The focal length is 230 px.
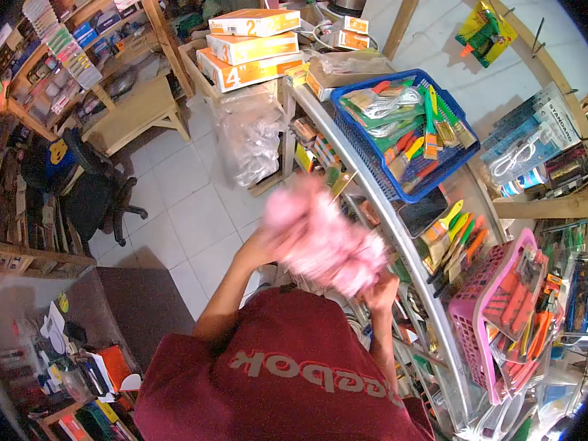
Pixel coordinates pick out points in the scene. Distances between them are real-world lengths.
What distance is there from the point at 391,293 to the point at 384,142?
1.014 feet

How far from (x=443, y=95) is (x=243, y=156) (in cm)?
66.6

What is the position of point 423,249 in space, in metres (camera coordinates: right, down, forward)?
(0.286, 0.064, 0.436)

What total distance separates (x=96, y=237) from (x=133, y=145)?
0.820 meters

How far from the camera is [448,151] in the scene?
1.543 feet

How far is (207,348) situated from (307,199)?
0.302 metres

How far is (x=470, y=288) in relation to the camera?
0.377m

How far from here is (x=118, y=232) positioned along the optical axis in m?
1.360

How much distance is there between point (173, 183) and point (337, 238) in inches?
63.59

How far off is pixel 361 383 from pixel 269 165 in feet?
2.396

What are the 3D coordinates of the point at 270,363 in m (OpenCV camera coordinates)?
(-0.025, 0.158, 0.211)

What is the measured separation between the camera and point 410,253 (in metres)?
0.431

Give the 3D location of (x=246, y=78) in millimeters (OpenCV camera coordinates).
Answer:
(-116, -359, 476)

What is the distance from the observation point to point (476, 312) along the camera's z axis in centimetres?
28.7

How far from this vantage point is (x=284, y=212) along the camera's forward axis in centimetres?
24.9

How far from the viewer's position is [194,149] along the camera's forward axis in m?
1.590

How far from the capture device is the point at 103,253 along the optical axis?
1.279 m

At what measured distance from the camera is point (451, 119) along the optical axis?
44.2 cm
